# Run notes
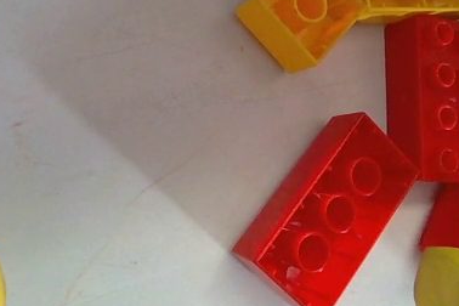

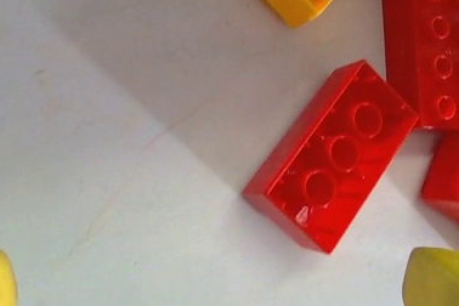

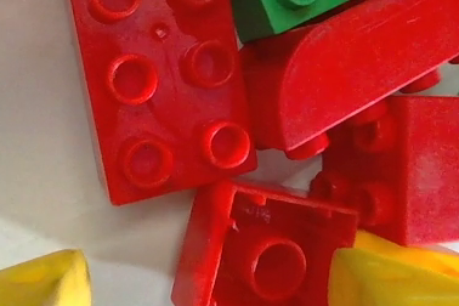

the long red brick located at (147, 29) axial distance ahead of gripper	18 mm
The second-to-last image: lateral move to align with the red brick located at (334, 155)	right by 45 mm
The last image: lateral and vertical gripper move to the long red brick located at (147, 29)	left by 12 mm; up by 44 mm
